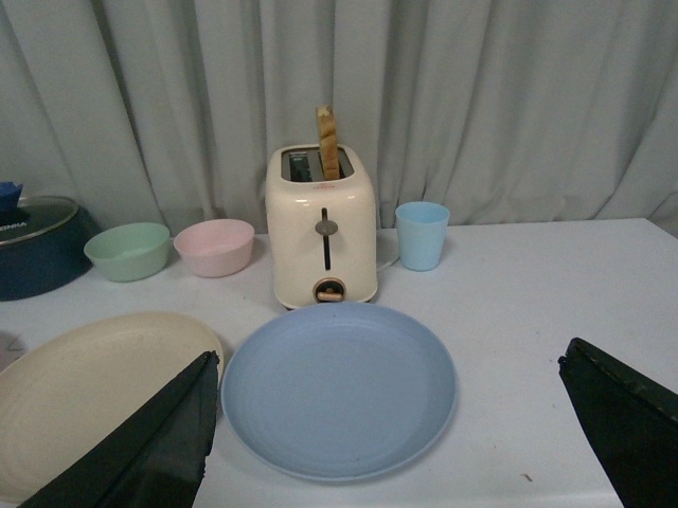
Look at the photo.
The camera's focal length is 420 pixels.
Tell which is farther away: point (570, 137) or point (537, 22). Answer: Point (570, 137)
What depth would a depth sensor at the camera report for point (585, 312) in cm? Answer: 53.4 centimeters
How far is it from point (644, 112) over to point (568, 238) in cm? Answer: 22.3 centimeters
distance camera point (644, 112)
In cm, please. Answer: 65.8 centimeters
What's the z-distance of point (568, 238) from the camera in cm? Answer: 71.3 centimeters
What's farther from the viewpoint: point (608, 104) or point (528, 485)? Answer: Point (608, 104)
